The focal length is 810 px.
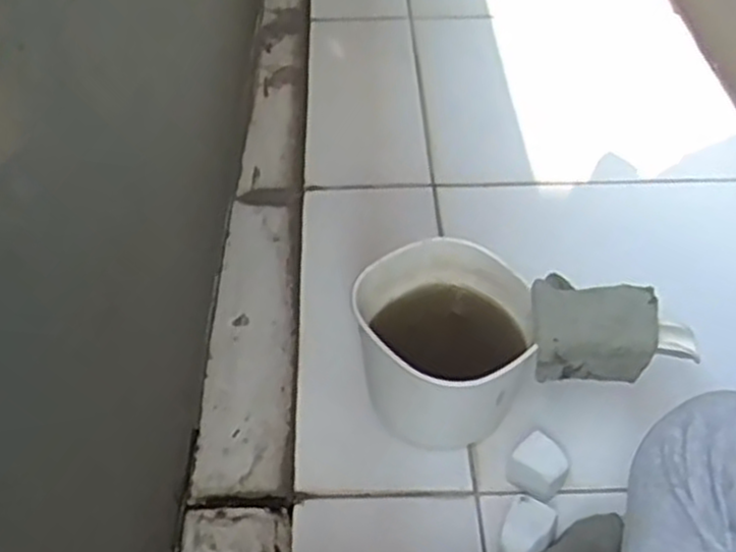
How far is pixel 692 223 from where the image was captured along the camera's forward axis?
911 millimetres

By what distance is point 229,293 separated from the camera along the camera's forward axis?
824mm

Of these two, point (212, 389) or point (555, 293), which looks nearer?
point (555, 293)

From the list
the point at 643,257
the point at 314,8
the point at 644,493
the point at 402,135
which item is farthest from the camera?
the point at 314,8

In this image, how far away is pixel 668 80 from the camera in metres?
1.300

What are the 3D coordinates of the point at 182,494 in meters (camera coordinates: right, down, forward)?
(-0.155, 0.182, 0.666)

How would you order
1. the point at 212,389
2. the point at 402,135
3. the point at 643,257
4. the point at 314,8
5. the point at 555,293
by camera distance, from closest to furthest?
the point at 555,293 < the point at 212,389 < the point at 643,257 < the point at 402,135 < the point at 314,8

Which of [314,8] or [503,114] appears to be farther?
[314,8]

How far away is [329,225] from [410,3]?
485mm

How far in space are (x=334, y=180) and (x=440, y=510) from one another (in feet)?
1.414

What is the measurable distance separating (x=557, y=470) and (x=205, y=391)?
1.049ft

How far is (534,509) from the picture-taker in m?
0.592

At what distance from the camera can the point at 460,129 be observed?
99.4 cm

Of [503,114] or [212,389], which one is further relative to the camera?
[503,114]

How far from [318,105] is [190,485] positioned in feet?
1.747

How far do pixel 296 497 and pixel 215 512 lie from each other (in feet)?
0.227

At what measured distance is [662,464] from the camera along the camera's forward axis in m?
0.509

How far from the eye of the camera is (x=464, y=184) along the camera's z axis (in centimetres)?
93.4

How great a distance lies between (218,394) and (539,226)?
406mm

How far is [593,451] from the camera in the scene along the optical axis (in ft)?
2.741

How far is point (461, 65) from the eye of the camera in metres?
1.057

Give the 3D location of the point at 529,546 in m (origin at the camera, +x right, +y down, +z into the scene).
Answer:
(0.118, 0.196, 0.582)

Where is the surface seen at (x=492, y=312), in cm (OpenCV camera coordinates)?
(11.0, 3.2, 71.8)
